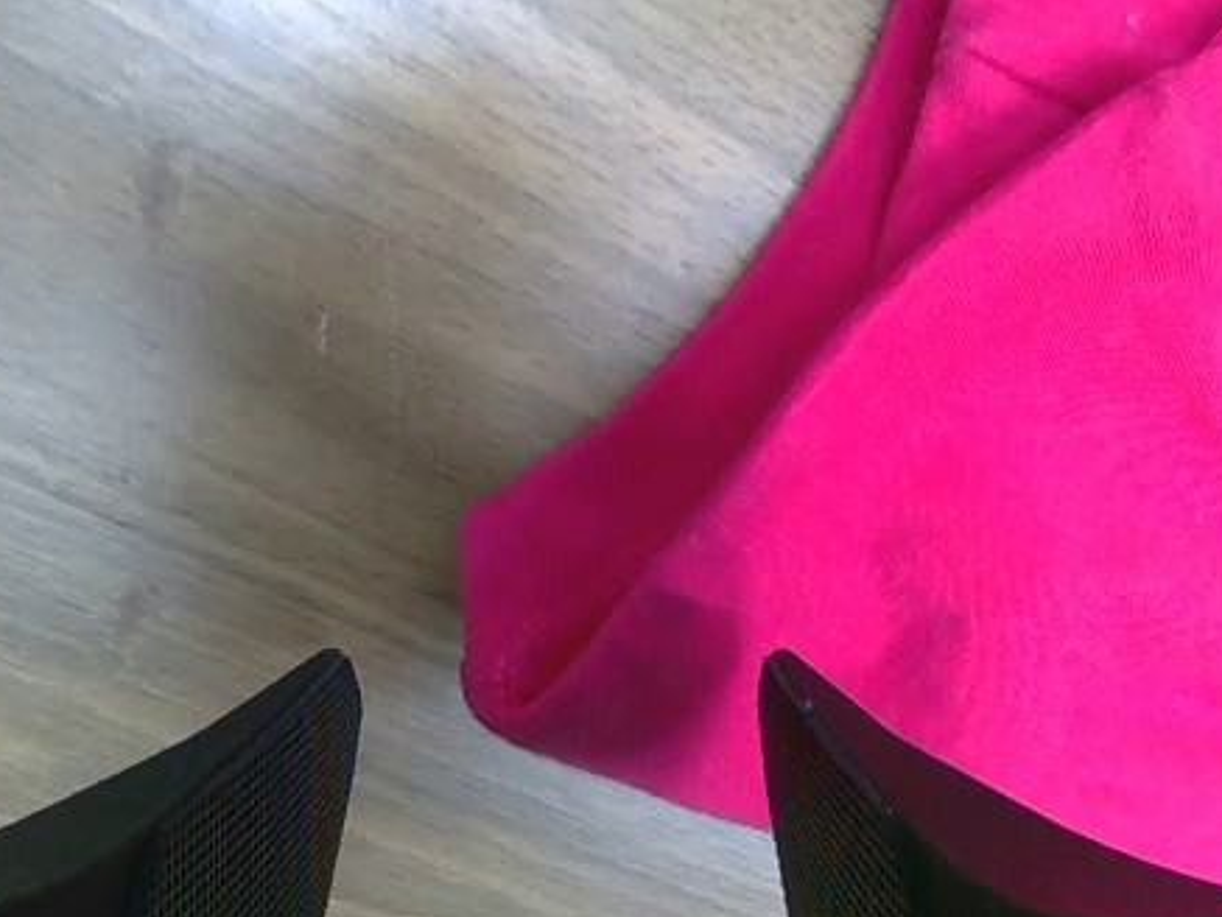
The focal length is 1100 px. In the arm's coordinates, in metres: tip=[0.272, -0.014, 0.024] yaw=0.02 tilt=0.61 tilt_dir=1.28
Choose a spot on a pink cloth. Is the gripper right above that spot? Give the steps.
Pink cloth: pixel (1072, 431)
Where the gripper would land: (555, 663)
Offset right in the image ~ 0.079 m
Offset up in the image ~ 0.027 m
Image right, in the arm's axes = (cos(yaw), sin(yaw)) = (cos(0.02), sin(0.02)) = (1.000, 0.020)
Image up, in the arm's axes = (-sin(yaw), cos(yaw)) = (-0.020, 1.000)
Move = offset right * image right + offset up * image up = 0.079 * (1.000, 0.020) + 0.027 * (-0.020, 1.000) = (0.078, 0.029) m
Goal = tip + move = (0.272, -0.014) + (0.078, 0.029) = (0.350, 0.015) m
Distance to move = sqrt(0.078**2 + 0.029**2) = 0.083 m
Lined up (within 0.02 m)? 0.083 >= 0.02, so no
